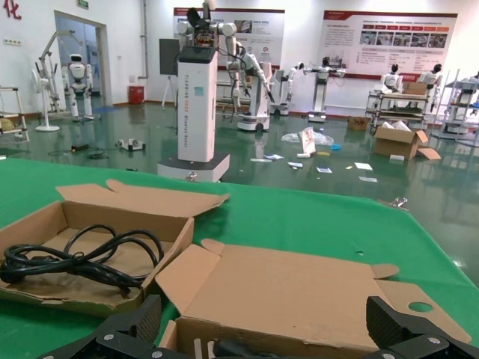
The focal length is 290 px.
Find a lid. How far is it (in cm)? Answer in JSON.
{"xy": [144, 200], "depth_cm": 62.8}
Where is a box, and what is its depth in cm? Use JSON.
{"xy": [123, 207], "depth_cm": 52.2}
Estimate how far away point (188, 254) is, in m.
0.408
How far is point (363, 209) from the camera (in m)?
0.703
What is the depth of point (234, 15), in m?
6.190
